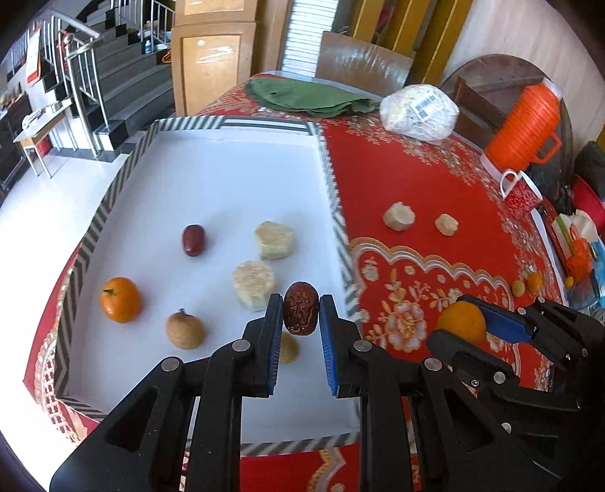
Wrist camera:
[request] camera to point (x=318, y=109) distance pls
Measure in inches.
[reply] 14.4
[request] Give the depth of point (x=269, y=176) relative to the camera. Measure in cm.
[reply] 25.5
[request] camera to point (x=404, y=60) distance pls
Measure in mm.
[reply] 670
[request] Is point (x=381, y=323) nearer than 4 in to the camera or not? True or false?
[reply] false
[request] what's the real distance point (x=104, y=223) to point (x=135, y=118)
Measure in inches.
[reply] 82.3
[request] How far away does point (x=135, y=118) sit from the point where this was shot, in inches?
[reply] 56.2
